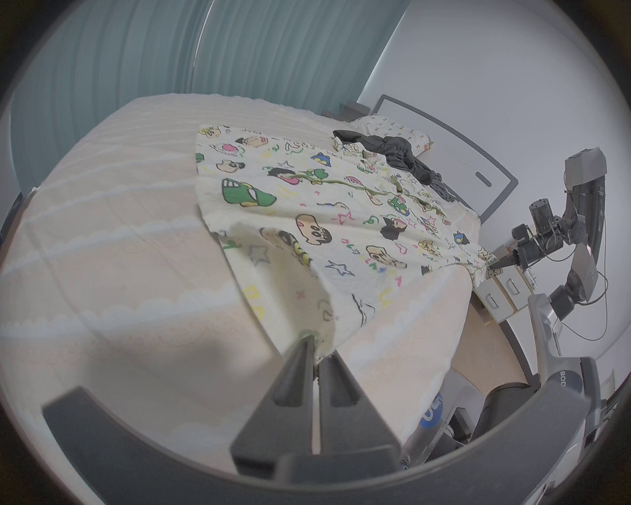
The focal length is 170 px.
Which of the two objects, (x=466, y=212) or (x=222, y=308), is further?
(x=466, y=212)

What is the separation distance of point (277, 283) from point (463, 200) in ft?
5.246

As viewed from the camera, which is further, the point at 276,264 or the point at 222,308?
the point at 276,264

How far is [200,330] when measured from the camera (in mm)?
83

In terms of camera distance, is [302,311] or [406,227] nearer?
[302,311]

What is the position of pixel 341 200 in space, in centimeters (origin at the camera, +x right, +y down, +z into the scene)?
(3.8, -7.2, 23.3)

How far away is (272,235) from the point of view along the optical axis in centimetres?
11.5

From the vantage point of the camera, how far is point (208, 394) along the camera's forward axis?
63mm

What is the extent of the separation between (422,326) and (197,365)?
185 mm

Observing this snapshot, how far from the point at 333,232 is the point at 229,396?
155 millimetres

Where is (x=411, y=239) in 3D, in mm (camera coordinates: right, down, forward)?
(148, -20, 237)

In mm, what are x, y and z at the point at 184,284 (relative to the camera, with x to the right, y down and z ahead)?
(-87, 22, 96)

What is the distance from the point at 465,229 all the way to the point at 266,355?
30.56 inches

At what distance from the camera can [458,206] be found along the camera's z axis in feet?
2.693

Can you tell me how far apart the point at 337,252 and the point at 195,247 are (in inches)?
4.65

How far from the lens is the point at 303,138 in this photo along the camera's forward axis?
16.57 inches

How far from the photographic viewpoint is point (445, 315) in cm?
16.7

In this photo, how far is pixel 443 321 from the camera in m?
0.159

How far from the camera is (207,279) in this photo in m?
0.105

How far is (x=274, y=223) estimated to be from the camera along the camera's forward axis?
0.148 meters

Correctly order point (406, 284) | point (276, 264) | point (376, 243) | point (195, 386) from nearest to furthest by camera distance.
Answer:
1. point (195, 386)
2. point (276, 264)
3. point (406, 284)
4. point (376, 243)

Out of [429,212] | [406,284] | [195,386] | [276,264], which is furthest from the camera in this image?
[429,212]

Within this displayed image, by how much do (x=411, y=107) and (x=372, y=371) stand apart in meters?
1.933
